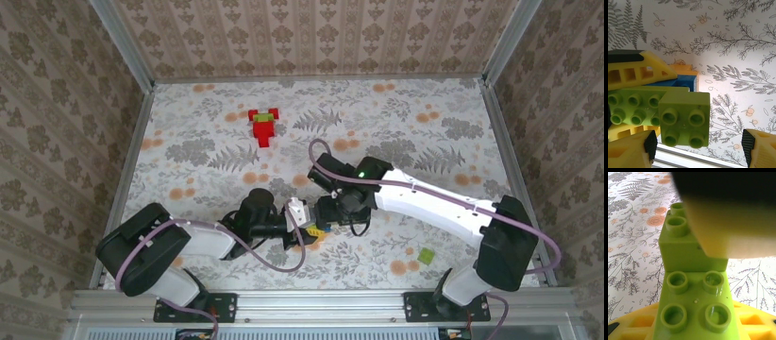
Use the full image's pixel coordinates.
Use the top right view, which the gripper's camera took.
required gripper move to reach the square green brick near (684, 119) (cm)	left by 1; up by 2; back by 0
L/R offset from the fingertips to the blue brick near (686, 82) (cm)	left by 1
the blue brick near (686, 82) forward separation from the fingertips along the gripper's pointing direction (cm)	4
hand-cam up/down offset from the tool axis to the blue brick near (686, 82) (cm)	up by 2
